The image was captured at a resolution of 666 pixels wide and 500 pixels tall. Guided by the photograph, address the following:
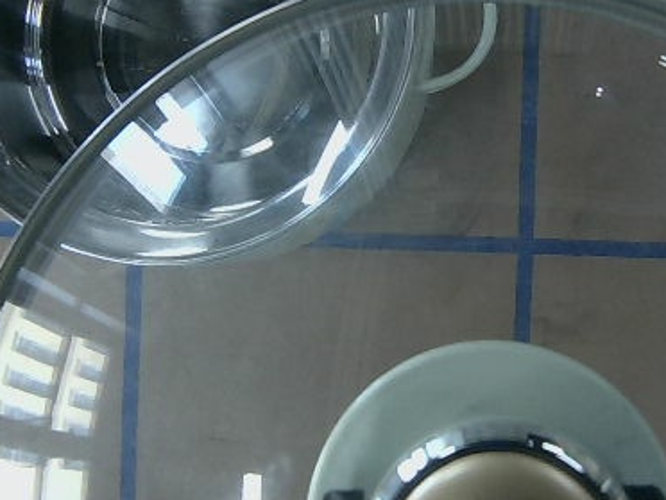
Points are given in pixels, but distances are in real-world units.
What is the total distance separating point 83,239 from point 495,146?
282mm

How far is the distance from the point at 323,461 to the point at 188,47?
0.363 metres

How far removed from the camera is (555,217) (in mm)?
473

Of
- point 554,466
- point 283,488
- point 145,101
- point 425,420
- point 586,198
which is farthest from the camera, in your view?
point 586,198

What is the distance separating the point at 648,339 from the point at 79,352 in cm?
36.3

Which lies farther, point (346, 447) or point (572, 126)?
point (572, 126)

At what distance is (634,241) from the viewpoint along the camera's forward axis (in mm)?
474

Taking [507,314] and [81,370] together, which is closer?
[81,370]

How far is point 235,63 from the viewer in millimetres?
210

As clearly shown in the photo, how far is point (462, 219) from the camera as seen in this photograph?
0.486 metres

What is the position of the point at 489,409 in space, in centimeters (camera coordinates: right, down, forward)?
(3.0, 3.0, 15.6)

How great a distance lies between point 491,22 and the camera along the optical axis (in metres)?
0.276

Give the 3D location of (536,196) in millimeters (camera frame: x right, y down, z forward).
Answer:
(115, -31, 461)

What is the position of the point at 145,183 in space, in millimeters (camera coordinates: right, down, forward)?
(-48, -17, 223)

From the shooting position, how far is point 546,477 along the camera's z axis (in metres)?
0.130

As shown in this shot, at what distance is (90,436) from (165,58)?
30.4 cm

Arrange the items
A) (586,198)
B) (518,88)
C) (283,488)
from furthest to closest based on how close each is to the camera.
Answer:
(586,198)
(518,88)
(283,488)

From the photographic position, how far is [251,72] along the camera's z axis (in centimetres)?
21.4

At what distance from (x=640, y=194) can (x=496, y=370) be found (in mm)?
312

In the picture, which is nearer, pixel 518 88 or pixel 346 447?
pixel 346 447

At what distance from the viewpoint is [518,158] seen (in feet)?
1.512

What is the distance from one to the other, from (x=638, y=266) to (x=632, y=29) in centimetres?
31.5

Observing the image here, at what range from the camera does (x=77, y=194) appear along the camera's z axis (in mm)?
214
